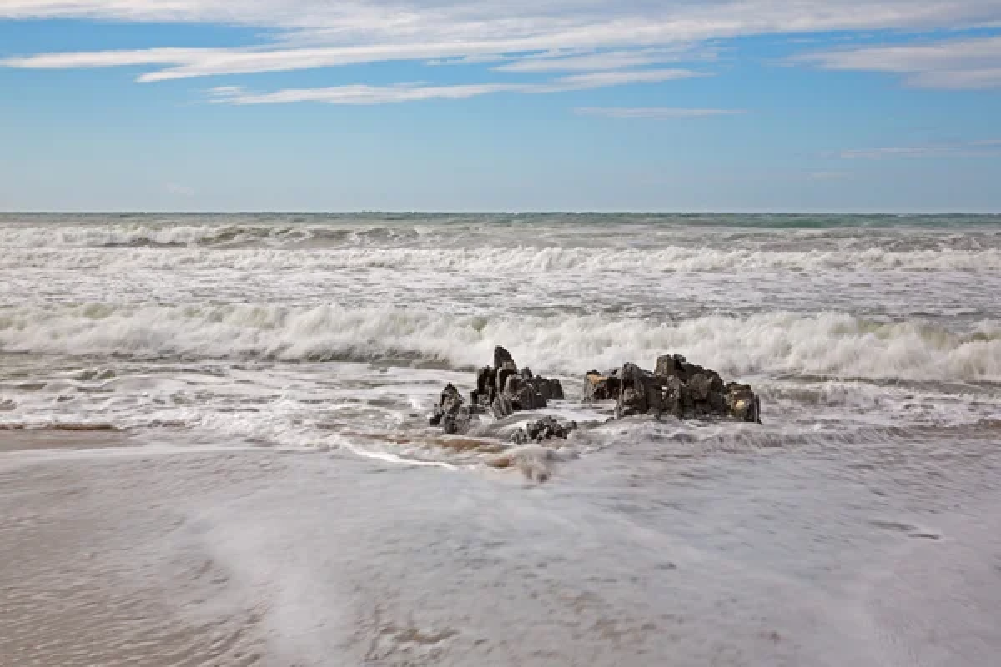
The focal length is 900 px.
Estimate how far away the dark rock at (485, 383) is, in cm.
673.0
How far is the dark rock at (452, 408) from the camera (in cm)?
609.8
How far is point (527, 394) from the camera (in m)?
6.430
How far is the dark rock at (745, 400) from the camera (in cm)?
624.6
